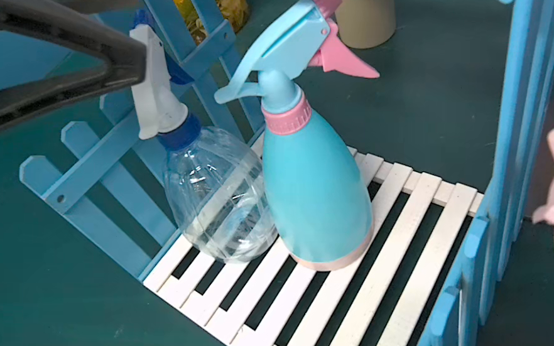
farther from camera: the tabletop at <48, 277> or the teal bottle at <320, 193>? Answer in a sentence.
In this photo, of the tabletop at <48, 277> and the teal bottle at <320, 193>, the more distant one is the tabletop.

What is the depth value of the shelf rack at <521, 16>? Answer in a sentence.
The scene depth at the shelf rack at <521, 16> is 12.9 cm.

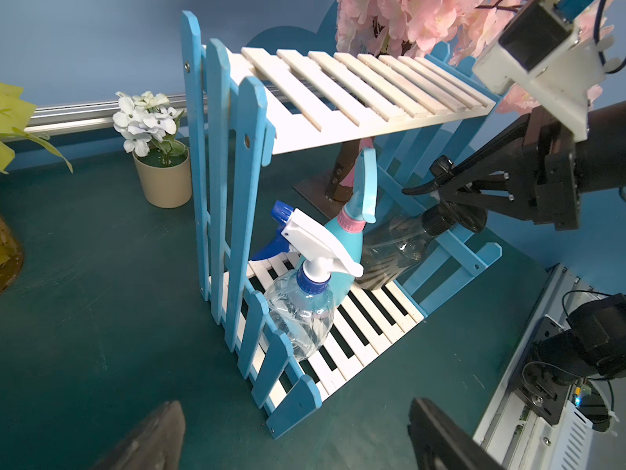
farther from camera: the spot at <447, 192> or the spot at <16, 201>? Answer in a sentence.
In this photo, of the spot at <447, 192> and the spot at <16, 201>, the more distant one is the spot at <16, 201>.

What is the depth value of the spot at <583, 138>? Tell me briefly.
The scene depth at the spot at <583, 138> is 20.1 cm.

